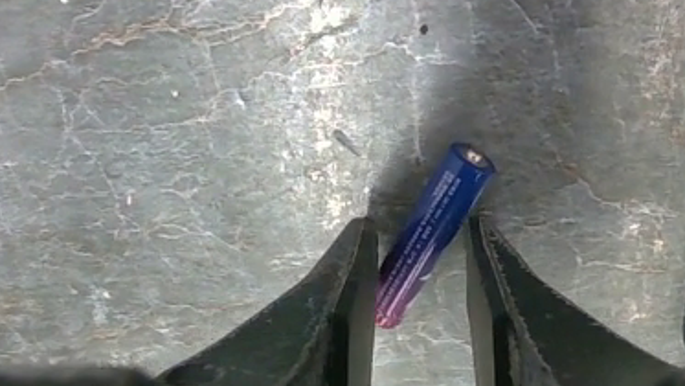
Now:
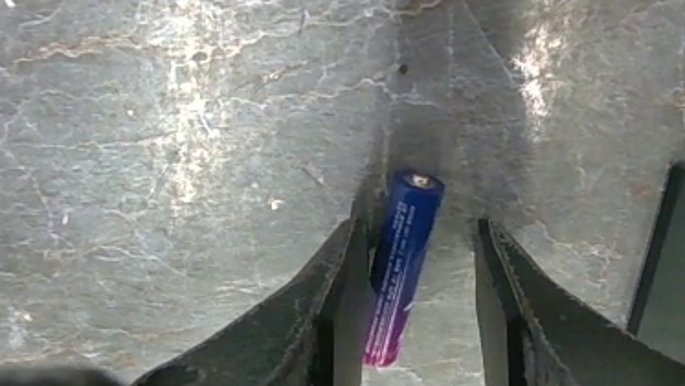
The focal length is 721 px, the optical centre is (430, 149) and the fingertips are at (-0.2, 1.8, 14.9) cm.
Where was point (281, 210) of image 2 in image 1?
[321, 181]
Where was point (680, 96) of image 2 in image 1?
out of view
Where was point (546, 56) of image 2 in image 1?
[569, 2]
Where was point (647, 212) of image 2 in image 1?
out of view
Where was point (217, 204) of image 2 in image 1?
[261, 179]
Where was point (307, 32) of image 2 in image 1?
[327, 0]
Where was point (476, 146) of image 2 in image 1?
[506, 103]
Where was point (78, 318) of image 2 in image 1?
[149, 295]
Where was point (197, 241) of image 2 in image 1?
[246, 216]
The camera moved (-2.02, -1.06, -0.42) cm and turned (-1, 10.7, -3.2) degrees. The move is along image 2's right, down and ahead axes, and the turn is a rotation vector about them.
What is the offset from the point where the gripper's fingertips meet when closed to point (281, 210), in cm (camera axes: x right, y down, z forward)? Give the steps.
Match in image 1: (321, 181)
Lens distortion: small
Corrected for the turn = (321, 181) rotated by (1, -10.7, 3.2) degrees = (176, 159)
Disparity in x = 176 - 281 = -105 px
Pixels from centre = 176 - 430 = -254 px
Depth = (focal length * move right - pixels from centre * move ahead) / disparity = (721 * (-2.02) - (-254) * (-0.42)) / (-105) = (-1456.42 - 106.68) / (-105) = -1563.1 / (-105) = 14.9 cm
Right of the camera = (x - centre x) * depth / focal length = (281 - 430) * 14.9 / 721 = -3.1 cm
Down from the camera = (y - centre y) * depth / focal length = (210 - 149) * 14.9 / 721 = 1.3 cm
Offset = (right, down, depth) - fingertips = (-3.1, 1.3, 14.9) - (-0.2, 1.8, 14.9) = (-2.9, -0.5, 0.0) cm
Is that point where the fingertips would close? maybe
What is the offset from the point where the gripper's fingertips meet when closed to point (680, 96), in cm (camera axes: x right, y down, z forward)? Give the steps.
Match in image 1: out of view, so can't triangulate
Estimated depth ~ 14.3 cm
Right of the camera = (x - centre x) * depth / focal length = (680 - 430) * 14.3 / 721 = 5.0 cm
Down from the camera = (y - centre y) * depth / focal length = (96 - 149) * 14.3 / 721 = -1.1 cm
Offset = (right, down, depth) - fingertips = (5.0, -1.1, 14.3) - (-0.2, 1.8, 14.9) = (5.2, -2.9, -0.6) cm
Is that point where the fingertips would close? no
